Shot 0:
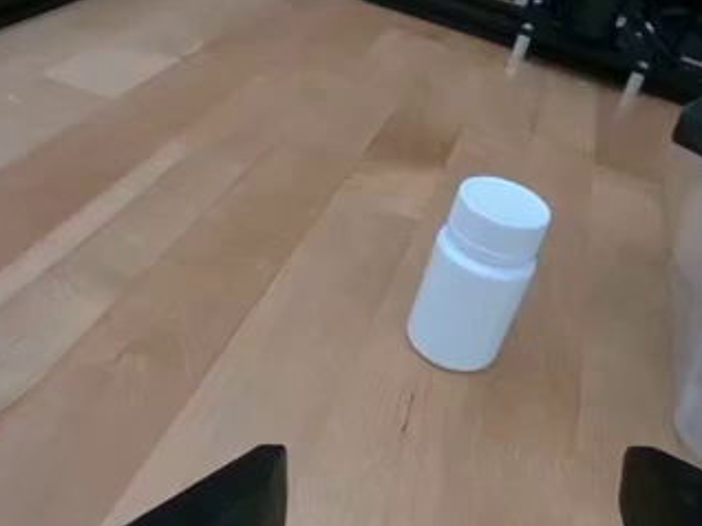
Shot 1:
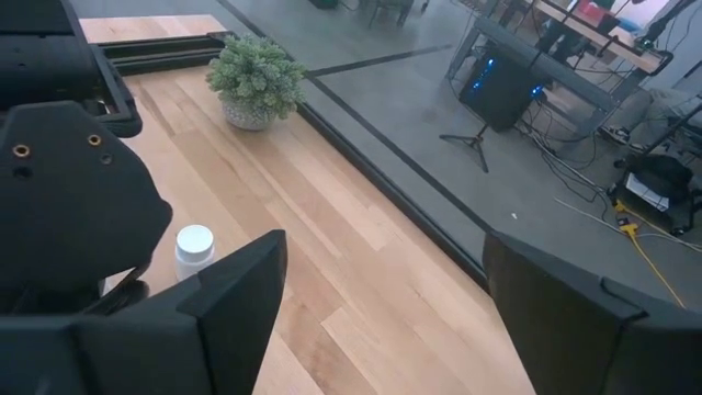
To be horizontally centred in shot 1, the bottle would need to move right.
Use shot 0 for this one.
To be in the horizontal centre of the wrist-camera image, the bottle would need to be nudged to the left.
